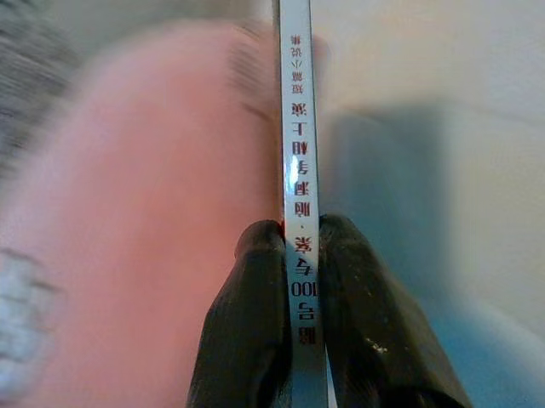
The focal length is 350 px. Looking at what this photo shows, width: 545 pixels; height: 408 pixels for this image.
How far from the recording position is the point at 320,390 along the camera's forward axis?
7.7 cm

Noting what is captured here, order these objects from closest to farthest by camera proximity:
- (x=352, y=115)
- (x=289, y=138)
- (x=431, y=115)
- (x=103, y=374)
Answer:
(x=289, y=138)
(x=103, y=374)
(x=431, y=115)
(x=352, y=115)

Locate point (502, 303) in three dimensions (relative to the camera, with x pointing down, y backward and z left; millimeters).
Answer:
(46, -157, -104)

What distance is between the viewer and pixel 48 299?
19.8cm

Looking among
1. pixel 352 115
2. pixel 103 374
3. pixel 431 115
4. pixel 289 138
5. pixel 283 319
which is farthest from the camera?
pixel 352 115

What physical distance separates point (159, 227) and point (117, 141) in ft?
0.253

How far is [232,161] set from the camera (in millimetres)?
227

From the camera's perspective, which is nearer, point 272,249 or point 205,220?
point 272,249

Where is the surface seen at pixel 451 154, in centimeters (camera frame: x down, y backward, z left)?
(-2.9, -20.4, -10.6)

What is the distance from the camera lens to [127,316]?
182 millimetres

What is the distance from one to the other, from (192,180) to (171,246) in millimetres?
44

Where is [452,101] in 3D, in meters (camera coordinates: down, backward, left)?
(-0.065, -0.221, -0.115)

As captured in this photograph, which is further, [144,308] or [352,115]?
[352,115]

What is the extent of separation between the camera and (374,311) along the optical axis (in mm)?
60

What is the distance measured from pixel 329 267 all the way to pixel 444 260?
0.437ft

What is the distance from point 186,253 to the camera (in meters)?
0.193

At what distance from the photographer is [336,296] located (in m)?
0.068

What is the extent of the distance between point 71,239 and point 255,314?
0.190 meters

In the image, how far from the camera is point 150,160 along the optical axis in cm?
22.3

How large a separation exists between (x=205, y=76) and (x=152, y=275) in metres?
0.156

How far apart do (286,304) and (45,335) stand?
0.188 m

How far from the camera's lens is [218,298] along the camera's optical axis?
0.068 m

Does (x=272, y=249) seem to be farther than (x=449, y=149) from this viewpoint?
No
